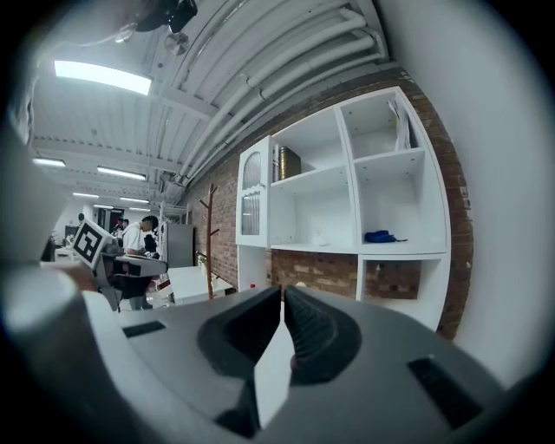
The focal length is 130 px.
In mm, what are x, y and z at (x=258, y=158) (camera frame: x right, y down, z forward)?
(-132, -386, 745)

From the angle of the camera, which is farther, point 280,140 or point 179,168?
point 179,168

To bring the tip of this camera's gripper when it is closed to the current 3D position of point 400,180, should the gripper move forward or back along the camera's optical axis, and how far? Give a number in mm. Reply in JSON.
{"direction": "forward", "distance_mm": 361}

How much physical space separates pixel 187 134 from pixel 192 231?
1.828 metres

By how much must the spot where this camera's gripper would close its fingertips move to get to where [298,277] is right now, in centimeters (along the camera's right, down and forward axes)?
(13.4, 34.3, 76.5)

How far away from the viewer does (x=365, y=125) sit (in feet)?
1.707

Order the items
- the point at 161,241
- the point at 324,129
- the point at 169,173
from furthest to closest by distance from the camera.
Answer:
the point at 169,173 → the point at 161,241 → the point at 324,129

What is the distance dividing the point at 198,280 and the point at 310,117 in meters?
1.917

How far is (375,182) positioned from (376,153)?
6.83 inches

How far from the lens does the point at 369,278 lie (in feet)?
1.936

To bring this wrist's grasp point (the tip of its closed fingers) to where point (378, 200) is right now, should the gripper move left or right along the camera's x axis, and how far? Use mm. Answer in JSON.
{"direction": "right", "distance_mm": 473}

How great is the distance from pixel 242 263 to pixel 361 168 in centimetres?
83.3

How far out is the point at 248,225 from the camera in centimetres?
75.4

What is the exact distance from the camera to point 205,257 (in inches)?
35.82

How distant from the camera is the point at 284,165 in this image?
67.2cm

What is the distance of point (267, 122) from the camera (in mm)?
1258

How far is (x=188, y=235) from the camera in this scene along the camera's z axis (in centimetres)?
231.6

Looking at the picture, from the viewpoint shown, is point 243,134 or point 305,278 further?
point 243,134

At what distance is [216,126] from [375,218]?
1749 millimetres

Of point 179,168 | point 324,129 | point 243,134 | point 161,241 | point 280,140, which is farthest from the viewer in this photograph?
point 179,168

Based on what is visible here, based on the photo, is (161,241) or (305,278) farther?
(161,241)

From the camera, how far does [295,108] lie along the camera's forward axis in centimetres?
102.0

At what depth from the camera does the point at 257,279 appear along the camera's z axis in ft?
2.974

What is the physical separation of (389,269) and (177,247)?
9.839ft

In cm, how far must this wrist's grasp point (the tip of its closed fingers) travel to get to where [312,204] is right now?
71.2

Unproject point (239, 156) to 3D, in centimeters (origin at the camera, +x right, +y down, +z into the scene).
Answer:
(-52.2, -83.3, 153.3)

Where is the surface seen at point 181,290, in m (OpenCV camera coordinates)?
(-1.011, 0.710, 1.057)
